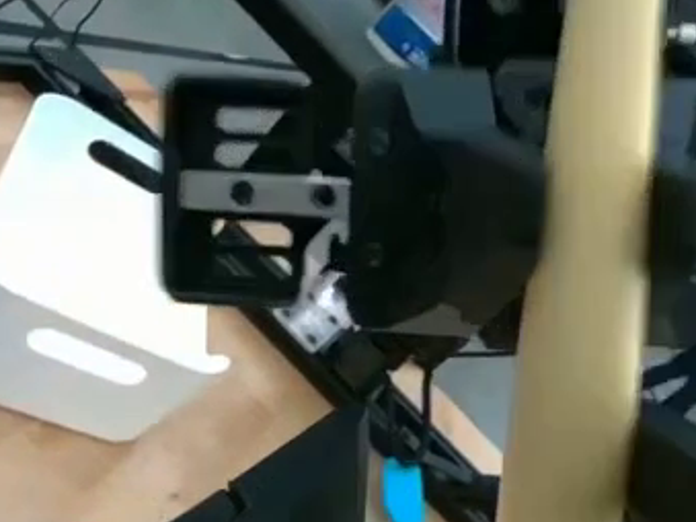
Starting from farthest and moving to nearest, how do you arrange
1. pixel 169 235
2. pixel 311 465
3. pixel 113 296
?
pixel 113 296 → pixel 169 235 → pixel 311 465

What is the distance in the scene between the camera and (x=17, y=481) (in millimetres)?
337

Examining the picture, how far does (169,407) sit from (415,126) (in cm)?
27.9

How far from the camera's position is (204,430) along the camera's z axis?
444 mm

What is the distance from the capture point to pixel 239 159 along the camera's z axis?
0.174 metres

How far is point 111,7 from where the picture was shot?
313.5 cm

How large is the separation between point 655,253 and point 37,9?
3086 millimetres

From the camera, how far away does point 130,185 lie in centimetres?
49.4

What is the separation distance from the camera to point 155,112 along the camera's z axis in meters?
0.704

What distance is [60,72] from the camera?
0.602m

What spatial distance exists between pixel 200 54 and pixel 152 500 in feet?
10.714

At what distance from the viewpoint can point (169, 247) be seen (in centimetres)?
17.0

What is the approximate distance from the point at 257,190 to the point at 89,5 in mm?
3246

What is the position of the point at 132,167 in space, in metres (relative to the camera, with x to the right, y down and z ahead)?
(-0.151, -0.065, 0.497)

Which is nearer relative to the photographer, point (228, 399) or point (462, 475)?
point (228, 399)

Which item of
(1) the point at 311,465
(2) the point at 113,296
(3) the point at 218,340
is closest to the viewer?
(1) the point at 311,465

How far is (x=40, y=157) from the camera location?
45.2 centimetres

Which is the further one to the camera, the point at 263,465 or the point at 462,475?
the point at 462,475

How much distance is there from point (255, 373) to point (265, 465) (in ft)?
1.485

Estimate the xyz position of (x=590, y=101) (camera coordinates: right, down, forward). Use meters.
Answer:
(0.035, -0.023, 0.094)

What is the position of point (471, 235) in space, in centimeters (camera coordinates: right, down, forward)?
(2.1, -0.4, 11.3)

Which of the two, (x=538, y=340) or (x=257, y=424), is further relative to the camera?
(x=257, y=424)
